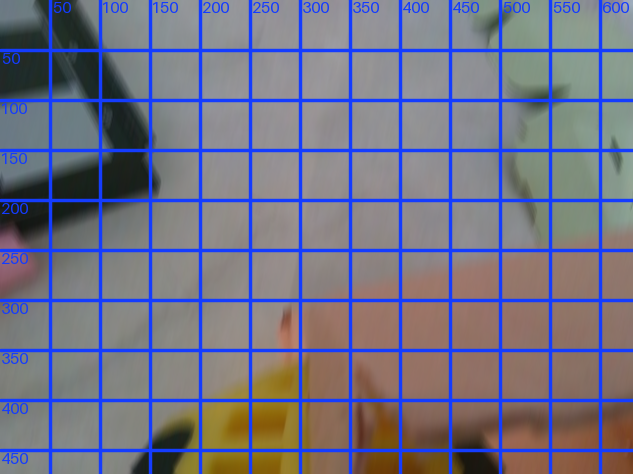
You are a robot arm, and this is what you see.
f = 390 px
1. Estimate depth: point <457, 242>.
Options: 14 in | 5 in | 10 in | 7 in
10 in
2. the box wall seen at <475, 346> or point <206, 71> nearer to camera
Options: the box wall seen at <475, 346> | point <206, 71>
the box wall seen at <475, 346>
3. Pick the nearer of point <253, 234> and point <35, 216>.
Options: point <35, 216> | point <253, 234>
point <35, 216>
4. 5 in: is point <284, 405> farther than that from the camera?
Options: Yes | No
No
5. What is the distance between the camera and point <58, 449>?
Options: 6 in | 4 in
6 in
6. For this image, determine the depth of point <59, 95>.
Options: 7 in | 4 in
7 in
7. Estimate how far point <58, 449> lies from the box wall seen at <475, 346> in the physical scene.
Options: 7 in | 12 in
7 in
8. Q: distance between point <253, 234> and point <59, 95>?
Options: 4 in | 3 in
4 in
